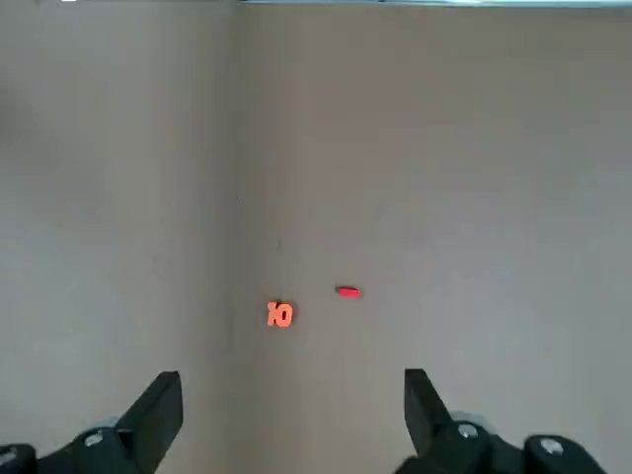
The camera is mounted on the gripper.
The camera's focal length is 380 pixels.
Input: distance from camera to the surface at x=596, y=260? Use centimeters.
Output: 62 cm
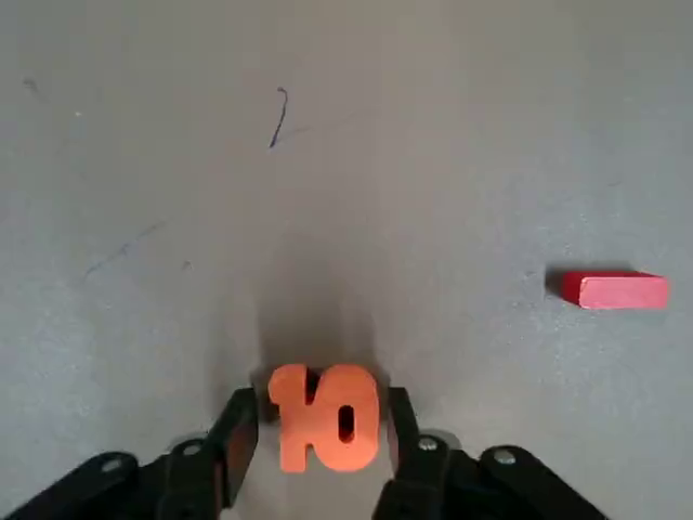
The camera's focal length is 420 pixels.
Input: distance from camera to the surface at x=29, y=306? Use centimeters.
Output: 15 cm
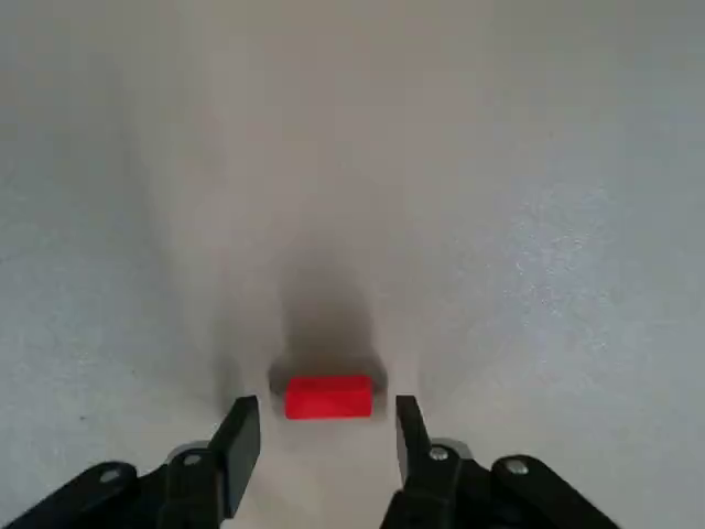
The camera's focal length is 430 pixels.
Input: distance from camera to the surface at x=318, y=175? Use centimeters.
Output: 15 cm
